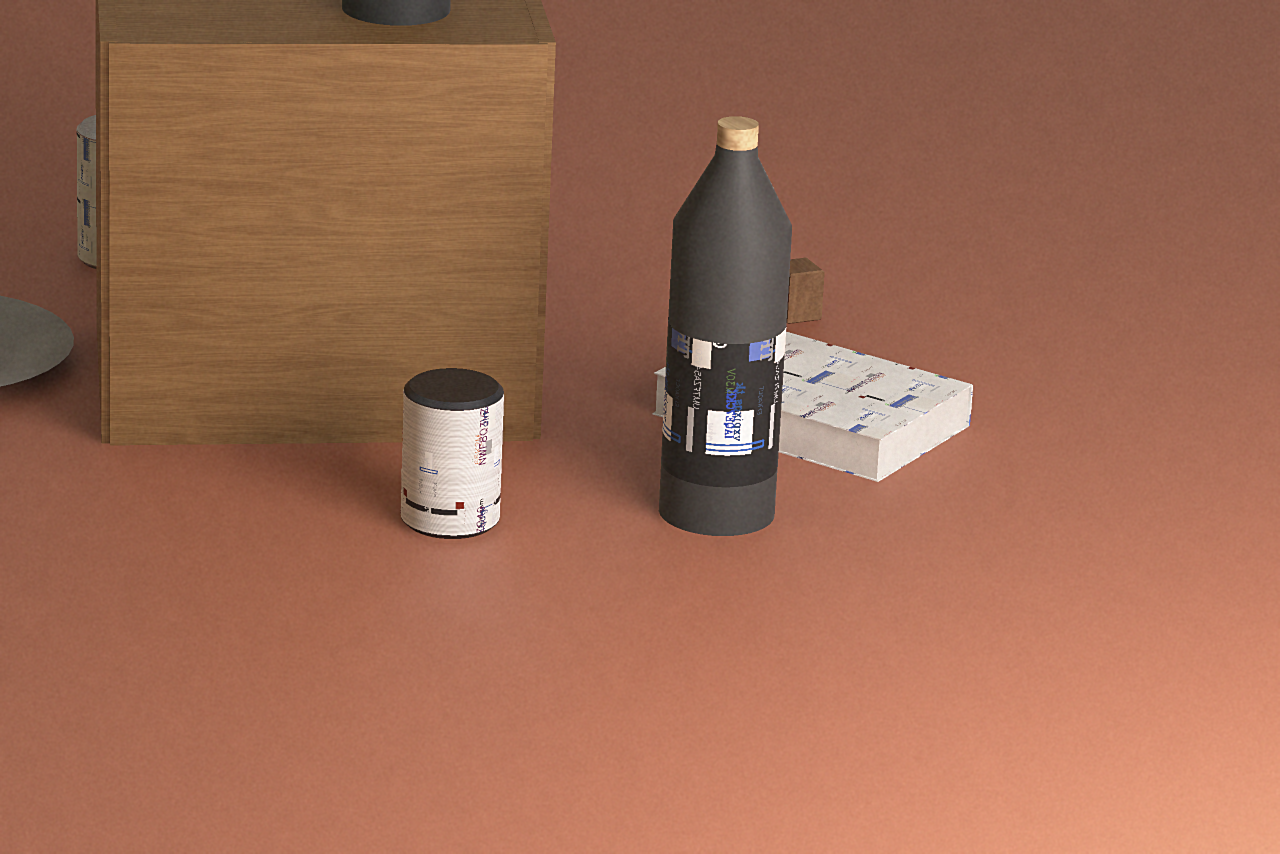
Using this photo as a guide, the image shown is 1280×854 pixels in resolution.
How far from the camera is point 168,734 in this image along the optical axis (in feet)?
9.805

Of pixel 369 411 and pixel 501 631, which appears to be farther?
pixel 369 411

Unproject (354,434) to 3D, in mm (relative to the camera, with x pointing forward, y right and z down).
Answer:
(3452, -222, 6)

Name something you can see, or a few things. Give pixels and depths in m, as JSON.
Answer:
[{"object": "bottle", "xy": [726, 344], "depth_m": 3.264}, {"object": "can", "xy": [452, 453], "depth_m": 3.267}]

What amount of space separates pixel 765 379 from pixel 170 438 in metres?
0.481

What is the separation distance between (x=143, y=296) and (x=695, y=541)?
1.521 ft

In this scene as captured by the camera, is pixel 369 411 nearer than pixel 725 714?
No

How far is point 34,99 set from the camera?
13.666 ft

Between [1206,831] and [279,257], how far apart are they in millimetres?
887

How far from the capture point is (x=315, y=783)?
9.624 ft

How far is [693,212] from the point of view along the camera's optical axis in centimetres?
324.9

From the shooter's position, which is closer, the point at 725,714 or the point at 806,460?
the point at 725,714

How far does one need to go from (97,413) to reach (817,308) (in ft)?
2.067

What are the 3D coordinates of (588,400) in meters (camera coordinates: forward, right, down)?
(3.554, -0.041, -0.021)

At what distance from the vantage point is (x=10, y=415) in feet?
11.401

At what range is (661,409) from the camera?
352.9cm

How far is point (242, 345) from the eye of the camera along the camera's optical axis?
3411 mm

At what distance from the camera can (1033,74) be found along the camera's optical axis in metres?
4.364
